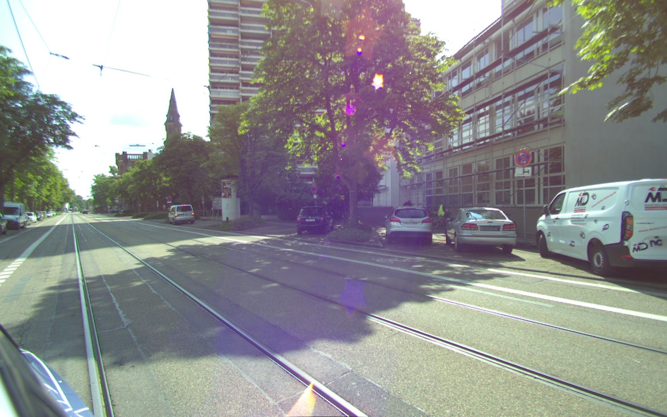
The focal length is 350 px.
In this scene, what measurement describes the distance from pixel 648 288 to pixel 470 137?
18.8m

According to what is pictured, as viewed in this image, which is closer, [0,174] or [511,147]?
[511,147]

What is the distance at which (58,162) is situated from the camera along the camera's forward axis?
52992mm

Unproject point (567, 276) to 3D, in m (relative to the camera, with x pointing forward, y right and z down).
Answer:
(7.22, 4.98, 1.40)

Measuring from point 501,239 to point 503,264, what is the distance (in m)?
1.75

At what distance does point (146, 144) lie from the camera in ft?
134

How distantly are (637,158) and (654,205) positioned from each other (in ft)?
44.1

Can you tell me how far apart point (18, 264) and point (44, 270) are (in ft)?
7.04

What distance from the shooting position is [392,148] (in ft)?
68.3

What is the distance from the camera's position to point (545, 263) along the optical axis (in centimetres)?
867

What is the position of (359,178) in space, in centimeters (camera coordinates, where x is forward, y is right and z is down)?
(1767, 158, -145)

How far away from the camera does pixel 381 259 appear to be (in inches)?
380

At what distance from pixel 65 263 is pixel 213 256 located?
3.88 meters

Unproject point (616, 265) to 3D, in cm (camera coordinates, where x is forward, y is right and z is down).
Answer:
(679, 565, 110)

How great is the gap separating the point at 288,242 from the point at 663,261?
12.0 meters

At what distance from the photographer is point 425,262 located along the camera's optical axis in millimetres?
8893

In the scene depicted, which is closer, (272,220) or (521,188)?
(521,188)

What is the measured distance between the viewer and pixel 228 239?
17.0 m

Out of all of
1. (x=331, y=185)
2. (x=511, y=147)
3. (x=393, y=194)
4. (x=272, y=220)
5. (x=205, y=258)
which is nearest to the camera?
(x=205, y=258)

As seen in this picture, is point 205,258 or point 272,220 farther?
point 272,220

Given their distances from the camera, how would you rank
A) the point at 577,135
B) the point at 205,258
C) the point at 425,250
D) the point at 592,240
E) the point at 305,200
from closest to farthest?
1. the point at 592,240
2. the point at 205,258
3. the point at 425,250
4. the point at 577,135
5. the point at 305,200

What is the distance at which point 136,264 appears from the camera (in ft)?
29.9

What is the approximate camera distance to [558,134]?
16341 mm
